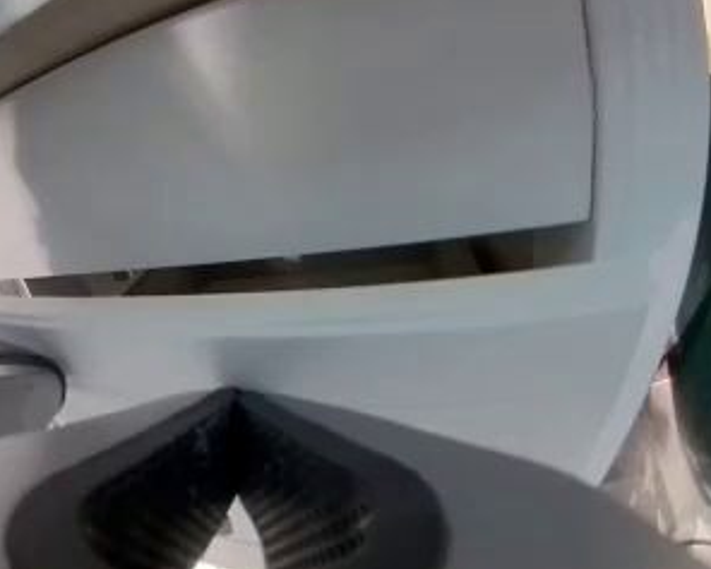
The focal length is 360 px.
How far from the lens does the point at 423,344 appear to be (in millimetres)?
106

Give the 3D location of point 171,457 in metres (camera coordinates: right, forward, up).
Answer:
(-0.040, 0.075, -0.042)

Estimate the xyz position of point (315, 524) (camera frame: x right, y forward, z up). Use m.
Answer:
(-0.007, 0.084, -0.059)

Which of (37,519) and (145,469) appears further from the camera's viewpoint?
(145,469)

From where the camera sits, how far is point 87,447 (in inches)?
2.50

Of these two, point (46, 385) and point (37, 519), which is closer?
point (37, 519)

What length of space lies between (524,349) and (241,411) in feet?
0.272

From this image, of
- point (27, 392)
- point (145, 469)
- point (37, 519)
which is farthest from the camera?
point (27, 392)

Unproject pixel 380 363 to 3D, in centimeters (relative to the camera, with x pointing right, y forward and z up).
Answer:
(0.8, 10.9, -2.3)

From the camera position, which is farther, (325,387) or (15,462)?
(325,387)

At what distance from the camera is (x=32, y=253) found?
0.395 ft

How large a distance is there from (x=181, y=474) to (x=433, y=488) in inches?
2.25

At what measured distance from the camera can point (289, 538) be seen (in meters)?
0.093

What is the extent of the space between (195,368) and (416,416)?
71mm

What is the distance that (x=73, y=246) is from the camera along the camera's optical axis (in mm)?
117

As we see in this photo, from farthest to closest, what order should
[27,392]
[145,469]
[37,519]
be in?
[27,392], [145,469], [37,519]

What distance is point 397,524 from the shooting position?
0.203 ft

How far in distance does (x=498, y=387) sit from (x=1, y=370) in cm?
15.4

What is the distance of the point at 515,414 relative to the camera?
11.7 centimetres

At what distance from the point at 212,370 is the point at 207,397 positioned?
0.47 inches

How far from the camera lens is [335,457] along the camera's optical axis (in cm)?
8.0

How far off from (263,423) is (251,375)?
18 mm

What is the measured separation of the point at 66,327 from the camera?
0.340ft
